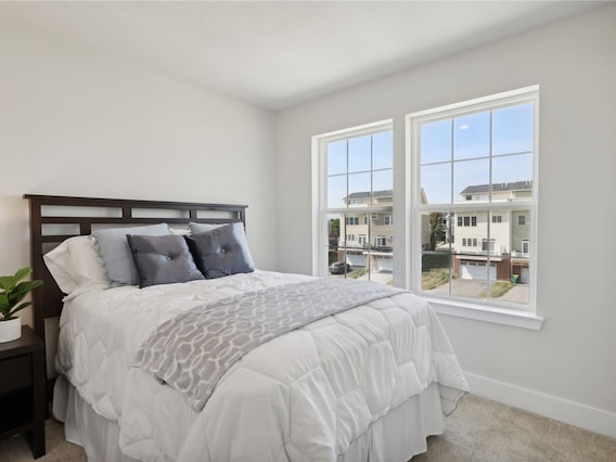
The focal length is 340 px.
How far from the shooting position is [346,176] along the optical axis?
3462 mm

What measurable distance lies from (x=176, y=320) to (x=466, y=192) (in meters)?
2.28

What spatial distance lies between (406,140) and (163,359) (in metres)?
2.44

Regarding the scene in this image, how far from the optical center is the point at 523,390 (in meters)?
2.26

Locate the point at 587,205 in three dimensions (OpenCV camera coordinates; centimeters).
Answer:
(171, -16, 204)

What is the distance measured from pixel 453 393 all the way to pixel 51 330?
257 centimetres

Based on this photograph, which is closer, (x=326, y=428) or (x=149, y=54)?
(x=326, y=428)

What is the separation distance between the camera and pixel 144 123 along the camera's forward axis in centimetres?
280

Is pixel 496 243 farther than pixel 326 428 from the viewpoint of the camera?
Yes

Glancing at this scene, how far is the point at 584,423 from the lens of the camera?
2.03m

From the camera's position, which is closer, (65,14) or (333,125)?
(65,14)

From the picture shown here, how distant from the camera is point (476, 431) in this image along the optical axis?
6.51 ft

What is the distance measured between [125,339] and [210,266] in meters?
0.97

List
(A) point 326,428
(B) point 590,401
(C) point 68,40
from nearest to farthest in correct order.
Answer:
1. (A) point 326,428
2. (B) point 590,401
3. (C) point 68,40

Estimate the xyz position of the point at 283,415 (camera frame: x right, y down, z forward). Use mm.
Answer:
(-72, 550, 1011)

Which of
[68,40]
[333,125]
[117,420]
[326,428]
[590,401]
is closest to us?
[326,428]

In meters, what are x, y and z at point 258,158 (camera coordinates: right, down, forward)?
(-0.54, -0.79, 3.72)

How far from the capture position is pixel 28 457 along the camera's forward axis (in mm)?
1800

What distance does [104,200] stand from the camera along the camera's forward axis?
8.21 ft

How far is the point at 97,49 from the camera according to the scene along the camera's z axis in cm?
253

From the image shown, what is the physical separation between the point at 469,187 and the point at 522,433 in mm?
1671

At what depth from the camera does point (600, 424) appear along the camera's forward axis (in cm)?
198

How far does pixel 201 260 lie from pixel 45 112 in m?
1.43
